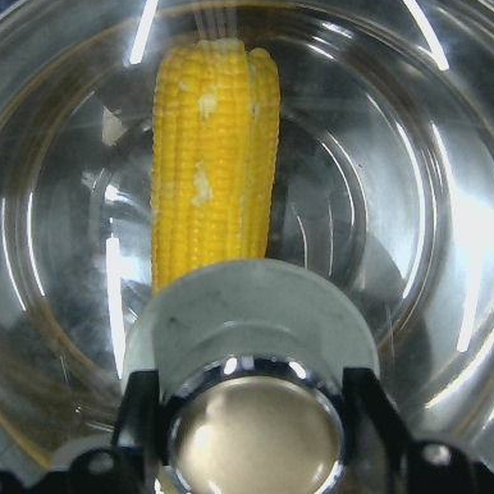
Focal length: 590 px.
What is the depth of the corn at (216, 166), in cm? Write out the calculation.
Actual size ≈ 4.9 cm
Opposite edges: (153, 164), (274, 168)
Apparent size = √((274 − 153)² + (168 − 164)²) = 121 px
Distance from the camera = focal length × actual size / apparent size = 590 × 4.9 / 121 = 23.9 cm
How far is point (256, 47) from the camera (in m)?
0.24
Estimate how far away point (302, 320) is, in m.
0.15
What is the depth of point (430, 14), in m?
0.19
